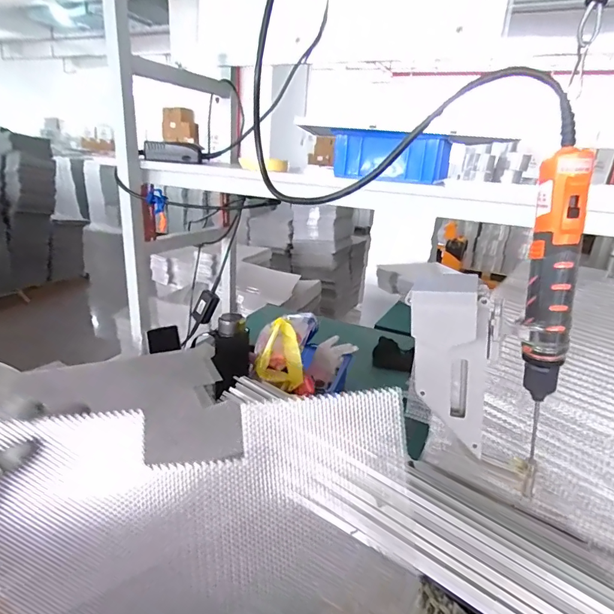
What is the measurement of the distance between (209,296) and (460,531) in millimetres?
665

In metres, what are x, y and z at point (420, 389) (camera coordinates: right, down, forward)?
(0.114, 0.083, 0.418)

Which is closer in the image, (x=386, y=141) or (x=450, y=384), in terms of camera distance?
(x=450, y=384)

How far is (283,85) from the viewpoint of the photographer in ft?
2.541

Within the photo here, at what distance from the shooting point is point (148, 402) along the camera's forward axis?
2.460 ft

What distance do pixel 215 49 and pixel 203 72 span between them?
5.5 centimetres

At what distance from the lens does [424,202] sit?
207.0 cm

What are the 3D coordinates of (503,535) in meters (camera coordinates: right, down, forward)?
(0.271, 0.315, 0.579)

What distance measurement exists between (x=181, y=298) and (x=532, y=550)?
2.076m

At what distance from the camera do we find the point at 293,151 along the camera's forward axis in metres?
0.818

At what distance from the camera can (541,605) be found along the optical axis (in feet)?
1.725

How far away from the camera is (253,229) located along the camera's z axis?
9.182 ft

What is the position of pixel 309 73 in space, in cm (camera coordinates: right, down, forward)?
(0.5, -42.0, 75.4)

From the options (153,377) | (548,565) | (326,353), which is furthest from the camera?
(326,353)

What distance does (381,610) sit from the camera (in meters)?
0.539

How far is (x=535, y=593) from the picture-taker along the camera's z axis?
53.6 centimetres

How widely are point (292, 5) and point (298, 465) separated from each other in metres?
0.774

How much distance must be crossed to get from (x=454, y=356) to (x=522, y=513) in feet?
1.147

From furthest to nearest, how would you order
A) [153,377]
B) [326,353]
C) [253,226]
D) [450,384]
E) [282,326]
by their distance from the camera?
[253,226] > [326,353] > [282,326] > [153,377] > [450,384]

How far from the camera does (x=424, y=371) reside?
40.7 centimetres

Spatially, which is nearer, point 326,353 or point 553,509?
point 553,509

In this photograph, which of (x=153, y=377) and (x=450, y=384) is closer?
(x=450, y=384)

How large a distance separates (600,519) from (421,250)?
5.895 ft
